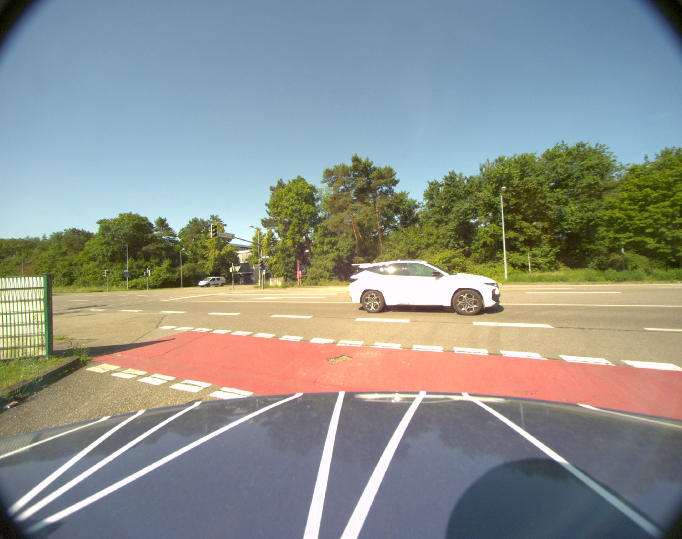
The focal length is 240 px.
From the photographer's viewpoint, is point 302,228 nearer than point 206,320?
No

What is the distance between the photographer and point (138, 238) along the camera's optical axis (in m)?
49.4

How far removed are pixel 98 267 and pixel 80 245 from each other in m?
13.6

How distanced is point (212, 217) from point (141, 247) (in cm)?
1629

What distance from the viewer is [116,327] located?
7.88 m

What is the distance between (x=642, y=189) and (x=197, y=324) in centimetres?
3087

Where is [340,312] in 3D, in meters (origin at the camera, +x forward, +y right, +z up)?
(7.94, -0.07, -1.33)

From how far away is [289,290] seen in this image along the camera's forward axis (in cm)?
2170

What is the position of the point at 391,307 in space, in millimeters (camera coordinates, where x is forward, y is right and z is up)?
(8340, 1717, -1240)

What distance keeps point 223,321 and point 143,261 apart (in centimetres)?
5110

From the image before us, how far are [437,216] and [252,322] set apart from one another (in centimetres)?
3117

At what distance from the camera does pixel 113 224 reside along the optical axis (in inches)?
1882

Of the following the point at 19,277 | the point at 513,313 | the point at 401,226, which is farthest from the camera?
the point at 19,277

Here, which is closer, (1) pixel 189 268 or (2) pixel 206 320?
(2) pixel 206 320

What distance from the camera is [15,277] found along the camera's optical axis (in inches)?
2306

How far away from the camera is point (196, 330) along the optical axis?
23.0 ft

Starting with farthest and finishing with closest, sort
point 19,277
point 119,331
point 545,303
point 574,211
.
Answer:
point 19,277 → point 574,211 → point 545,303 → point 119,331

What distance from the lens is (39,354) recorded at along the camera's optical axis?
4161mm

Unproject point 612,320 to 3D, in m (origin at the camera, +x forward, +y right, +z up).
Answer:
(5.42, 6.12, -1.10)

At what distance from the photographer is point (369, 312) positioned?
7706mm

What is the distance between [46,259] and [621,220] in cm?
9457

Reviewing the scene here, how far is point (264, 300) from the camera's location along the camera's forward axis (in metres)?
13.2

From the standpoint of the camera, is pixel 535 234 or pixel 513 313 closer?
pixel 513 313
